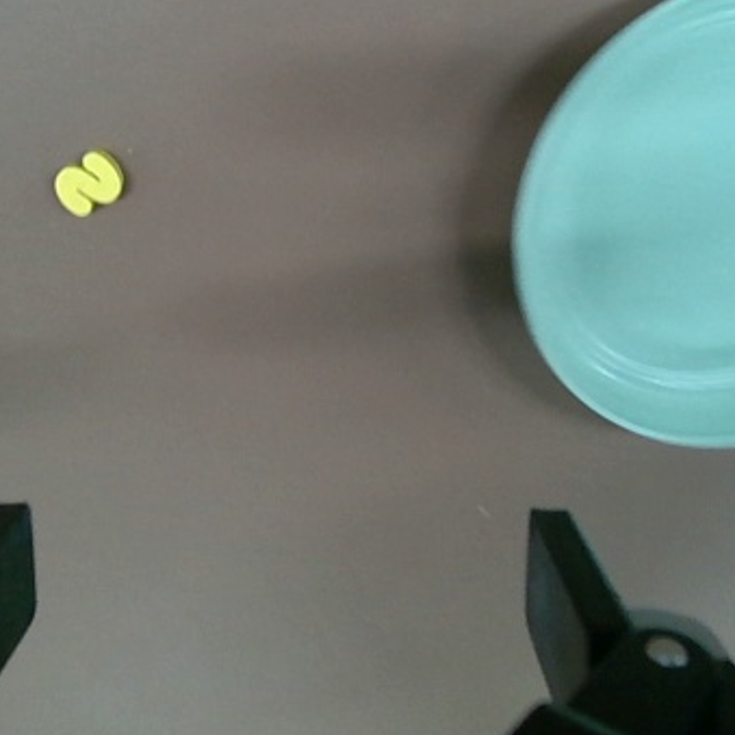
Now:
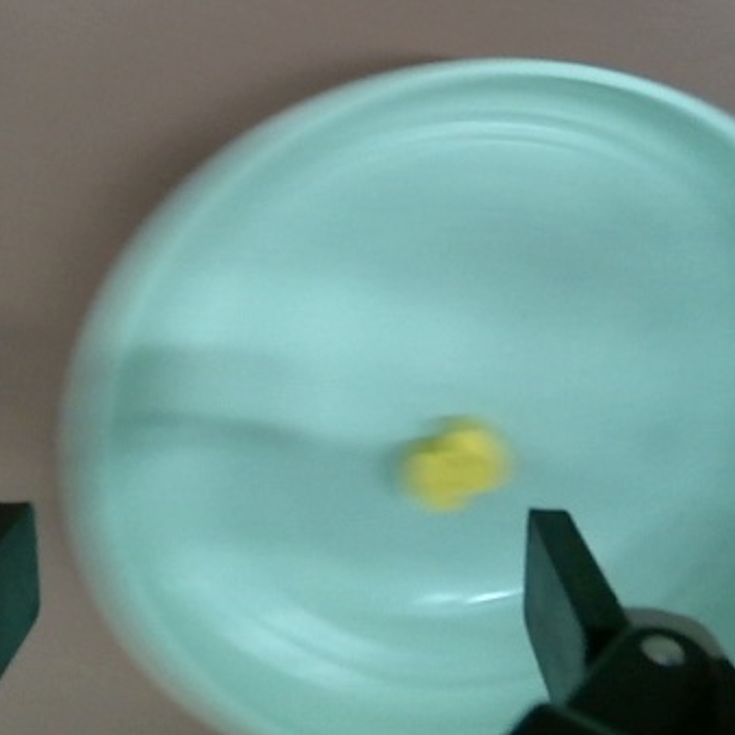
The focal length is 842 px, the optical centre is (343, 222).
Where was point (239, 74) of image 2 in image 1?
[536, 38]
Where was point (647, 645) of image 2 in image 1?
on the gripper
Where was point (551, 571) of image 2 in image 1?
on the gripper
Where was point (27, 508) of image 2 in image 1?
on the gripper
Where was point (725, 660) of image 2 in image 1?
on the gripper
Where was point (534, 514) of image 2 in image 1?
on the gripper
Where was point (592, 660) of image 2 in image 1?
on the gripper
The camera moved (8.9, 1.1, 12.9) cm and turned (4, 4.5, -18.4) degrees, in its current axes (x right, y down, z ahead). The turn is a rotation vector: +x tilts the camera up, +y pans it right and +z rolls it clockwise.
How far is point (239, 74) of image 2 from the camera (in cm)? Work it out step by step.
Same point in image 1: (536, 38)
Lens distortion: small
Without the rotation = (536, 38) rotated by (-4, -4.5, 18.4) degrees = (504, 158)
Parallax in x = 504 - 239 = 265 px
Pixels from centre = 504 - 343 = 161 px
Depth = (focal length * move right - pixels from centre * move ahead) / parallax = (842 * 8.9 - 161 * 12.9) / 265 = (7493.8 - 2076.9) / 265 = 5416.9 / 265 = 20.4 cm
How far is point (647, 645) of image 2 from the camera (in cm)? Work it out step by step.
Same point in image 1: it moves with the camera, so can't triangulate
Depth by eye: about 10.5 cm
